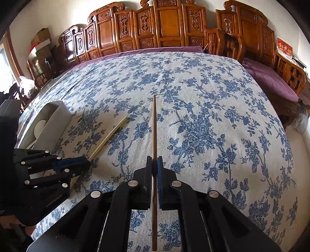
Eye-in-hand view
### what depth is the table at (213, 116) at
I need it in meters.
Roughly 0.197 m from the viewpoint.

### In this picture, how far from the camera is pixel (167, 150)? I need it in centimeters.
Somewhere near 17.0 cm.

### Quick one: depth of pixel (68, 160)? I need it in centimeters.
13.8 cm or so.

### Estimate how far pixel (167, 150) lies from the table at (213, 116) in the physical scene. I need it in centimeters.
About 10.6 cm apart.

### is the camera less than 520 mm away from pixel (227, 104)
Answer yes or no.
Yes

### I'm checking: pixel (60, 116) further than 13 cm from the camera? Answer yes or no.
Yes

